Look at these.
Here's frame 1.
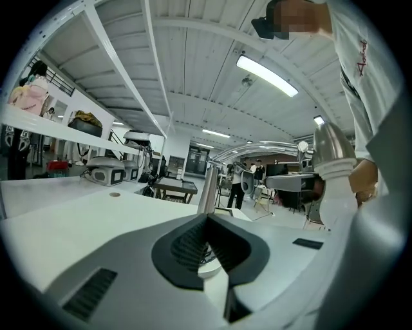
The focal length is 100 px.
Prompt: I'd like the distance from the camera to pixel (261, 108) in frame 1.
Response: about 7.3ft

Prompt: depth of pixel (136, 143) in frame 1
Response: about 2.9ft

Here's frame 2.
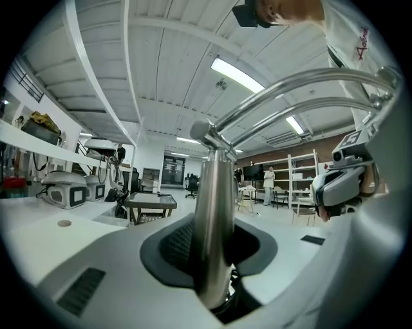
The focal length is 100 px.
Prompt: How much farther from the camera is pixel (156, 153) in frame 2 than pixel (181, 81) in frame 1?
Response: 8.6ft

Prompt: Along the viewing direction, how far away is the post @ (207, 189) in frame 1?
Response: about 0.6ft

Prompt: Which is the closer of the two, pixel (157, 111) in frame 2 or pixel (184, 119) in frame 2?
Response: pixel (157, 111) in frame 2

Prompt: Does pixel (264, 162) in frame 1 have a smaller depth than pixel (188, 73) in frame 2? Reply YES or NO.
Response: NO

